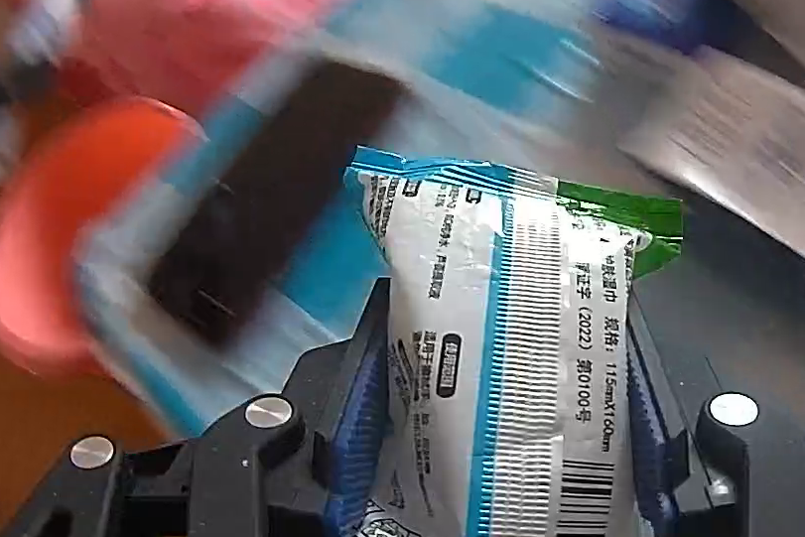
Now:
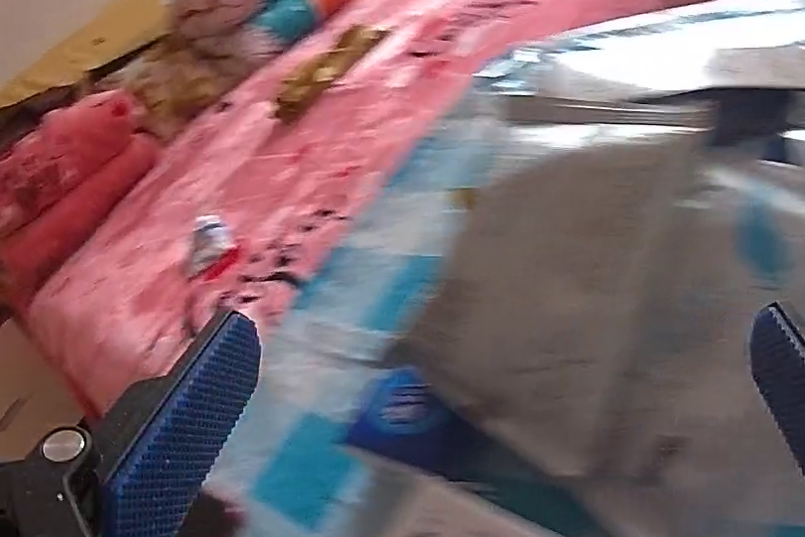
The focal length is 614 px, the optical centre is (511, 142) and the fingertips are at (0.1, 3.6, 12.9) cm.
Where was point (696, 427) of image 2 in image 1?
out of view
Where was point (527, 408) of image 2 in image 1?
[798, 28]
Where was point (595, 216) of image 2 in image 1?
out of view
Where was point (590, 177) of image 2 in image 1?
out of view
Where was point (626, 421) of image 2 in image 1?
out of view
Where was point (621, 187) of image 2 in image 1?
out of view
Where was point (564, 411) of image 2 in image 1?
out of view
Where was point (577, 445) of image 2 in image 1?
out of view
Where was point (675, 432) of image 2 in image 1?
out of view
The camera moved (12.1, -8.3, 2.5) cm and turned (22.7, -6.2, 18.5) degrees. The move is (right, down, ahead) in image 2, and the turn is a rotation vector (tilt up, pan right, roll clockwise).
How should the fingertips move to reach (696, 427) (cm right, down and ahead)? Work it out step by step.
Match in image 1: out of view, so can't triangulate
Depth ≈ 16.5 cm
Right of the camera ≈ 5.6 cm
Down from the camera ≈ 8.6 cm
Offset = (right, down, depth) - fingertips = (5.6, 8.6, 16.5) - (0.1, 3.6, 12.9) = (5.5, 5.0, 3.6) cm
Is that point where the fingertips would close? no
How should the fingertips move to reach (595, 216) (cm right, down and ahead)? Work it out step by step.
Match in image 1: out of view, so can't triangulate
Depth ≈ 21.0 cm
Right of the camera = (x - centre x) × depth / focal length = (595 - 511) × 21.0 / 614 = 2.9 cm
Down from the camera = (y - centre y) × depth / focal length = (216 - 142) × 21.0 / 614 = 2.5 cm
Offset = (right, down, depth) - fingertips = (2.9, 2.5, 21.0) - (0.1, 3.6, 12.9) = (2.8, -1.1, 8.1) cm
Is that point where the fingertips would close? no
